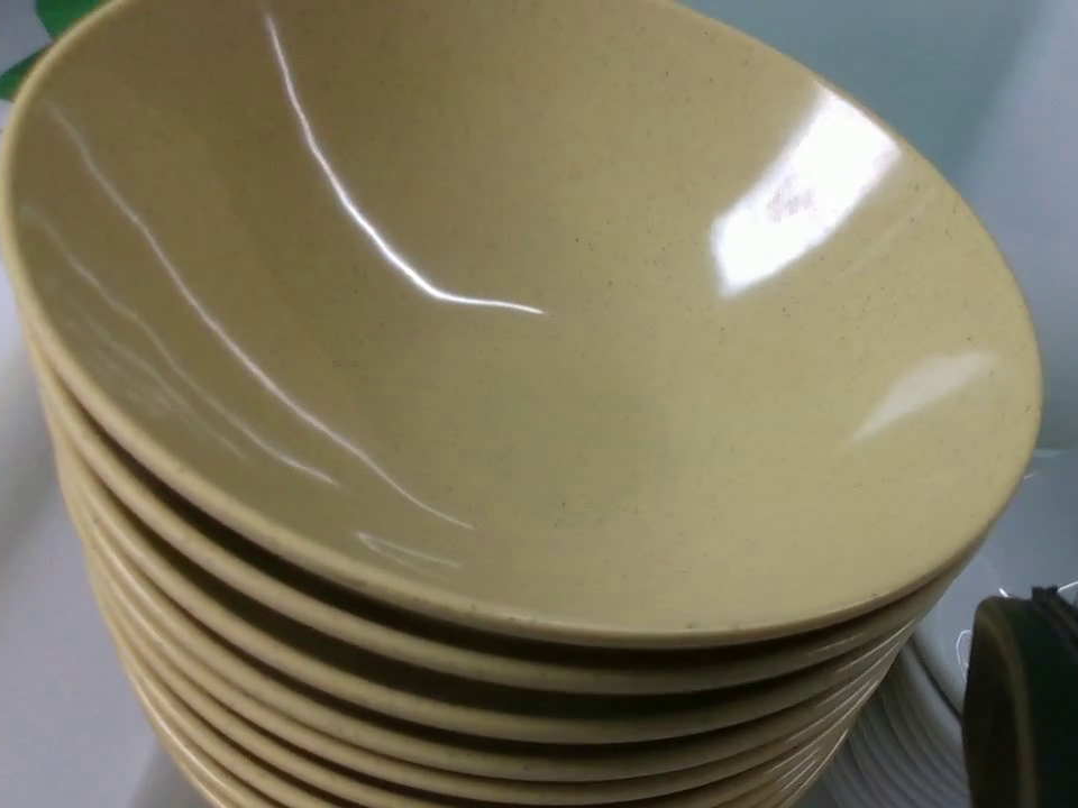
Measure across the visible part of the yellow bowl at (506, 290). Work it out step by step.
Physical size ≈ 20.8 cm
Opposite edges: (25, 323), (1030, 323)
Size in the image = 1030 − 25 = 1005 px
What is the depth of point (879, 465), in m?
0.25
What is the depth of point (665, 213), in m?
0.31
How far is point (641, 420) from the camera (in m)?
0.29
